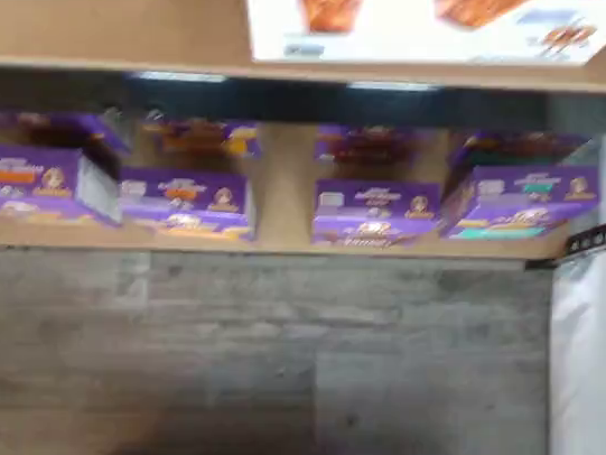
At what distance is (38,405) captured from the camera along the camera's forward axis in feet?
3.17

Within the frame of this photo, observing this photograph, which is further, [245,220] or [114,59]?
[245,220]

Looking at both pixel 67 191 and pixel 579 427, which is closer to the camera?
pixel 67 191

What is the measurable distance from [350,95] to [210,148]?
603mm

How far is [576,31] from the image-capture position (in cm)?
25.6

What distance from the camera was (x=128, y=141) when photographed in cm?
92.1

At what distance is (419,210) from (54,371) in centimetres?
58.1

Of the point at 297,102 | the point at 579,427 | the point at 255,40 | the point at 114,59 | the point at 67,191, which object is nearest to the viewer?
the point at 255,40

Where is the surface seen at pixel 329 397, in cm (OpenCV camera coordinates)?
(3.9, 24.6, 96.9)

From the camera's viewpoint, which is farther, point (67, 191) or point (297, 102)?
point (67, 191)

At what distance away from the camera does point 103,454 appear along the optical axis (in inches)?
37.59

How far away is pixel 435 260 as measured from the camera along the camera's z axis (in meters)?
1.00

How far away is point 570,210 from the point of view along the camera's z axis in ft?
2.52

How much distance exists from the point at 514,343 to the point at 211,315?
0.45m

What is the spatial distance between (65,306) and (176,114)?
2.363ft

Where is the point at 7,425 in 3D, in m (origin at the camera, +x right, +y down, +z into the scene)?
(-0.414, 0.278, 0.961)

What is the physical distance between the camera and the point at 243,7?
292mm

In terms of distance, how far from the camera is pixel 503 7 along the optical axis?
0.24m

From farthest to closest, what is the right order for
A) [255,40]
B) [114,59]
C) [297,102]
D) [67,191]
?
[67,191] > [297,102] > [114,59] > [255,40]

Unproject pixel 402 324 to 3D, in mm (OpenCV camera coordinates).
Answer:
(147, 143, 987)

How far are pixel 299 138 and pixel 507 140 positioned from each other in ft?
0.93

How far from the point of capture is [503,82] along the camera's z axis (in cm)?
29.1

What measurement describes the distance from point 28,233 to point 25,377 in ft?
0.68
